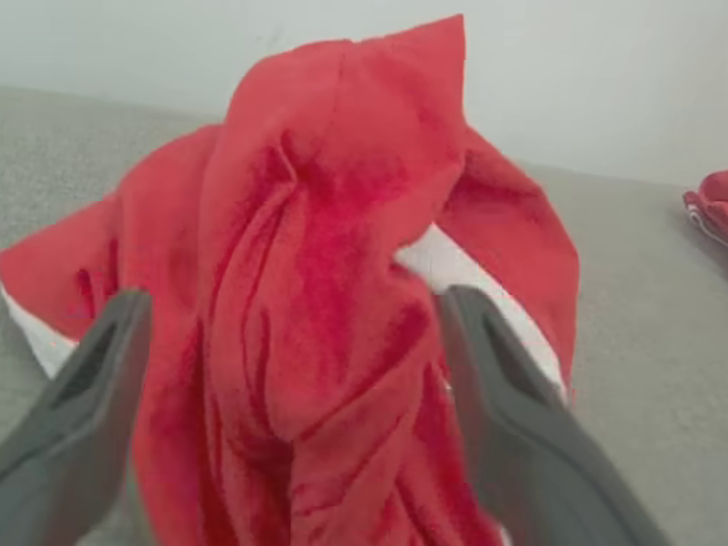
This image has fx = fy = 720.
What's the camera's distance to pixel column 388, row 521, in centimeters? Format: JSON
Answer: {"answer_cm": 12.1}
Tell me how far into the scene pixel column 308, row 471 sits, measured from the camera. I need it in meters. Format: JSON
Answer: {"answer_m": 0.126}
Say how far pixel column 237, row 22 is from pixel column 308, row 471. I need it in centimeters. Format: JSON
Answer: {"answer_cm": 44.5}
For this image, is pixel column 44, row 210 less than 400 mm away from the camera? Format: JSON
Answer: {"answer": true}
